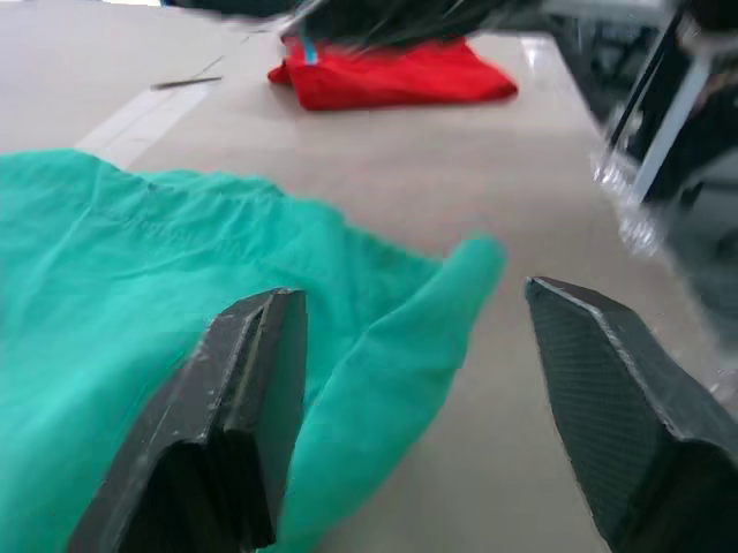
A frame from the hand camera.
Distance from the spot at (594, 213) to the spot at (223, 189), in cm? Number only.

22.6

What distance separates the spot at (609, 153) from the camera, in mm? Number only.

357

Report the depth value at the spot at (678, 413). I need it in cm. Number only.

5.6

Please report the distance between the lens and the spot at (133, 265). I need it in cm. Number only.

18.0

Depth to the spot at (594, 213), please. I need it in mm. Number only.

291

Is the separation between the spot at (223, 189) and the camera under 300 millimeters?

yes

